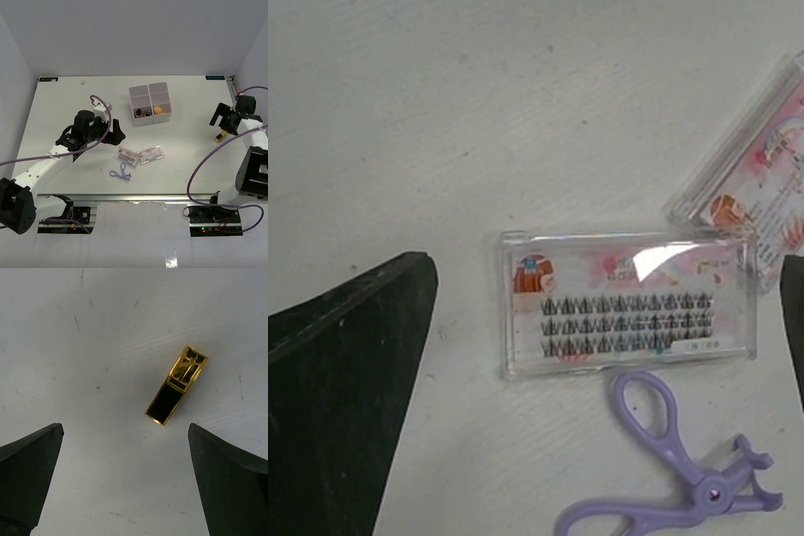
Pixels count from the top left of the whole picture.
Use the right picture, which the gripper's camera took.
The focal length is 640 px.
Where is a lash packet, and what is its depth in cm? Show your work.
Location: (626, 303)
Edge pixels: (503, 306), (754, 295)
Size in the image = sqrt((754 - 503)^2 + (306 - 295)^2) = 251 px
Real size: about 11.7 cm
Depth = focal length * real size / size in the image = 640 * 11.7 / 251 = 29.8 cm
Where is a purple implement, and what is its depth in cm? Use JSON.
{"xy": [713, 496], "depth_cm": 29.1}
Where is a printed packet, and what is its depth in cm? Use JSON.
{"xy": [780, 171], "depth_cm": 32.3}
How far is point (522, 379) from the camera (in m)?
0.280
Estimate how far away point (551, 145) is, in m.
0.298
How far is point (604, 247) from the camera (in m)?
0.294
